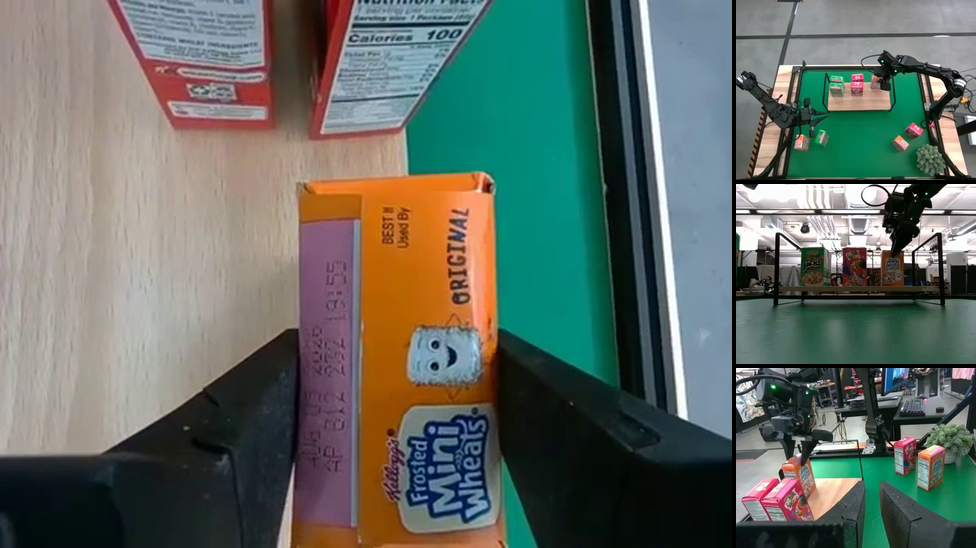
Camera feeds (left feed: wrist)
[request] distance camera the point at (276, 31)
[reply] 22.7 cm
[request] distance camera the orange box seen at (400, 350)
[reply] 9.1 cm
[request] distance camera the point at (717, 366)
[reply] 119.5 cm
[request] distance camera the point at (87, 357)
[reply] 19.8 cm
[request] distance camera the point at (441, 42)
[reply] 14.3 cm
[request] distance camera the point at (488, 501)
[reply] 9.1 cm
